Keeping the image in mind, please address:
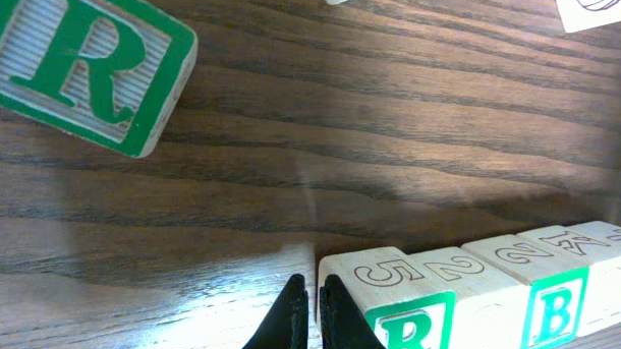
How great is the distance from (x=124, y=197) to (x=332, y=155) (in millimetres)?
63

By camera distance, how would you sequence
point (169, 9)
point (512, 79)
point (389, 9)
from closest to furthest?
point (169, 9)
point (389, 9)
point (512, 79)

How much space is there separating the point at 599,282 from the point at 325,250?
101 mm

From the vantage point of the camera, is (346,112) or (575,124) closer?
(346,112)

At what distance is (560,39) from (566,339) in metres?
0.120

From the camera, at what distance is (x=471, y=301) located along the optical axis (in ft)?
0.318

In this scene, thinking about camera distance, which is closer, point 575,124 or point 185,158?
point 185,158

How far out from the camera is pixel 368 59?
0.110m

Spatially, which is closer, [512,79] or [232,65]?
[232,65]

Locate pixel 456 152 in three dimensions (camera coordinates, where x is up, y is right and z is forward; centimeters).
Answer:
(0.9, 5.7, 12.8)

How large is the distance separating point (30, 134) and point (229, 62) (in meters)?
0.053

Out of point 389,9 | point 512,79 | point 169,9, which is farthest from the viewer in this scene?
point 512,79

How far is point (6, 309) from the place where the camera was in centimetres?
8.5

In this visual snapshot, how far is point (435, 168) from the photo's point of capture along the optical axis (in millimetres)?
126

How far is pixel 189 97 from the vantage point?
93 millimetres

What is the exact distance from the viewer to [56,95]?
5.8 centimetres

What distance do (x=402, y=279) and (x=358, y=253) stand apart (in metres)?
0.019

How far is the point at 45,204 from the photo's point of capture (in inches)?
3.34

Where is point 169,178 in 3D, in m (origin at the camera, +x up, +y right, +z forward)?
(-0.001, -0.040, 0.094)

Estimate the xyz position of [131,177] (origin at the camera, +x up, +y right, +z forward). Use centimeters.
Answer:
(-0.1, -4.9, 9.1)

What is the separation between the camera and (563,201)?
0.506 ft

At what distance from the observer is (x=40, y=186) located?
0.084 m

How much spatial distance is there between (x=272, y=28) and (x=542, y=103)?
0.119 m
